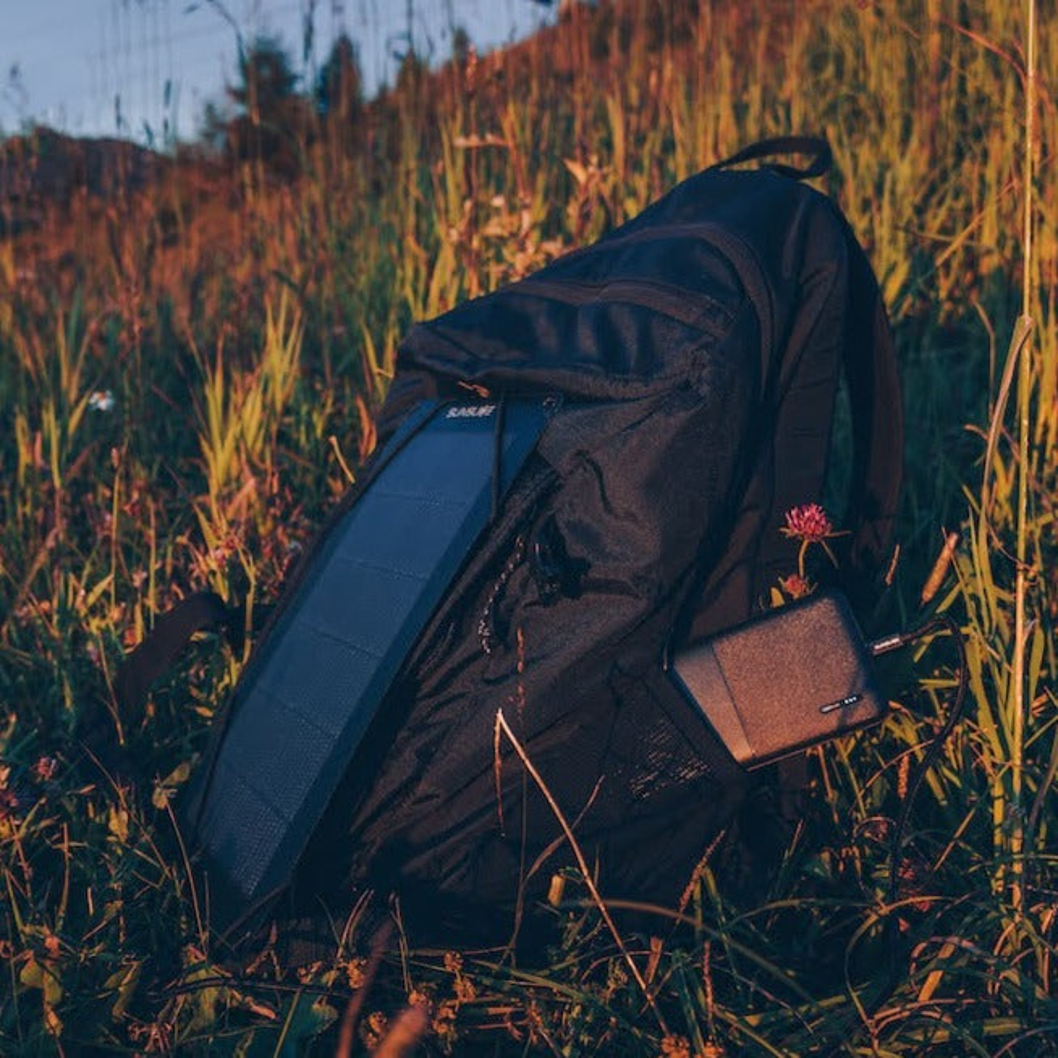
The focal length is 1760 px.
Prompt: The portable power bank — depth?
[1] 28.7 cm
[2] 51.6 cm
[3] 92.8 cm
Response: [3]

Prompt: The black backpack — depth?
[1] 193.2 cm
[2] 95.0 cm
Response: [2]

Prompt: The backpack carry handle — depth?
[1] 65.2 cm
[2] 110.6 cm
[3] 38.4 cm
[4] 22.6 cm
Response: [2]

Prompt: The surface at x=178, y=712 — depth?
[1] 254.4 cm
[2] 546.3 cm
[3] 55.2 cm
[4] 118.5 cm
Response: [4]

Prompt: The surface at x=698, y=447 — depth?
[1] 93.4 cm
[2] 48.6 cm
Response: [1]

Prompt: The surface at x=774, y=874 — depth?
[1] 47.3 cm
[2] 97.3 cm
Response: [2]

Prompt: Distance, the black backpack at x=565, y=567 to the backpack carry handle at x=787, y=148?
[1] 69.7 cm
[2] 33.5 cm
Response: [2]

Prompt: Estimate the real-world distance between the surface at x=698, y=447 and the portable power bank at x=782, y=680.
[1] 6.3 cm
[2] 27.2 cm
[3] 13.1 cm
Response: [3]

